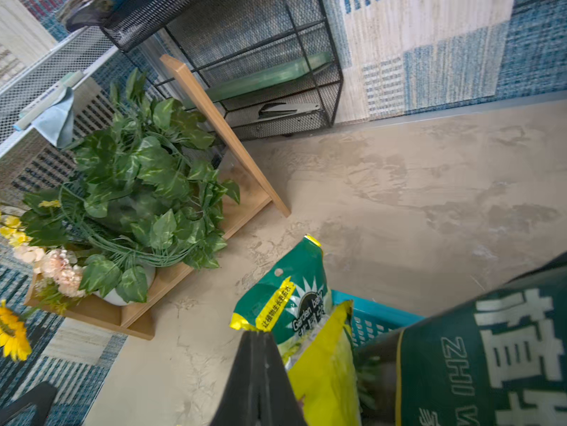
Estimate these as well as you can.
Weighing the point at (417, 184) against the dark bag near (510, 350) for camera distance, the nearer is the dark bag near (510, 350).
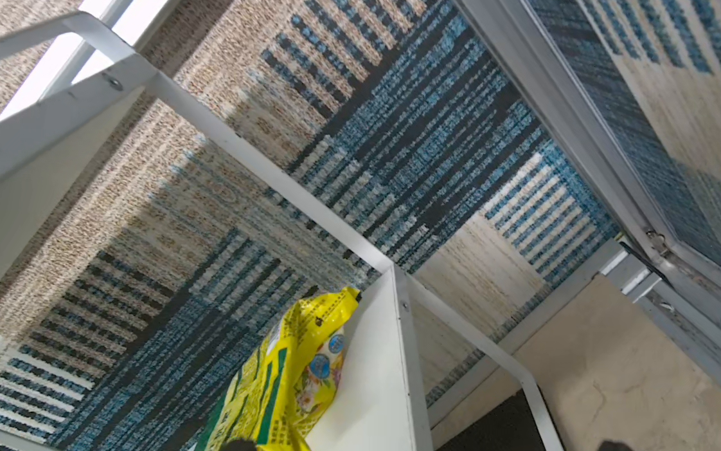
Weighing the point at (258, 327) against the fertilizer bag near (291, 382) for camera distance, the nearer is the fertilizer bag near (291, 382).
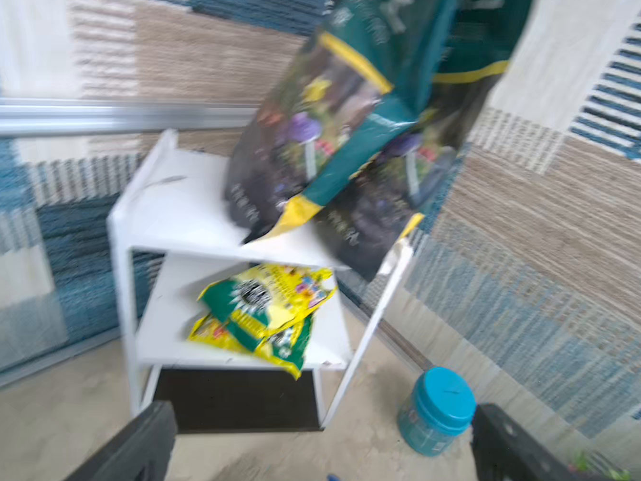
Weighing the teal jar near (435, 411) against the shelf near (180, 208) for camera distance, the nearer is the shelf.
